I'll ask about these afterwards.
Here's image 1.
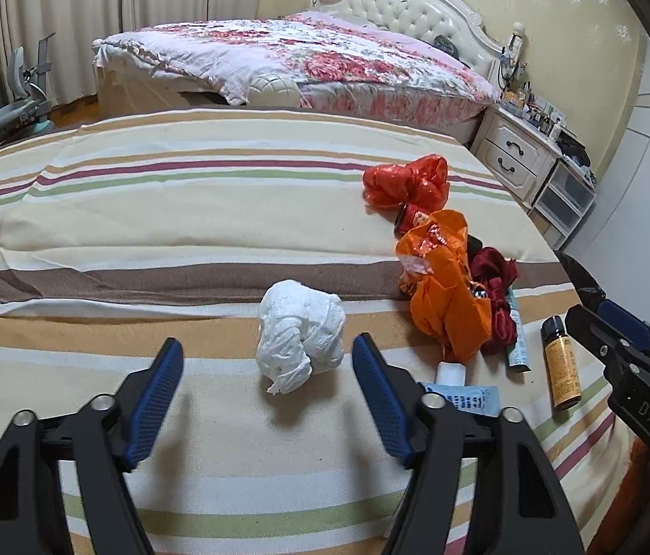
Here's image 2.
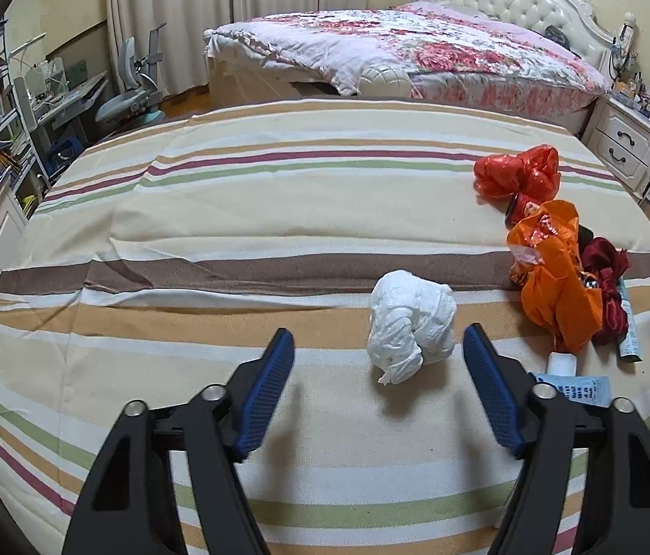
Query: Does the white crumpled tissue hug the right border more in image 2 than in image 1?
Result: yes
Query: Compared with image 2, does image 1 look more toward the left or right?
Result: right
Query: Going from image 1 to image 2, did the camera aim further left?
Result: yes
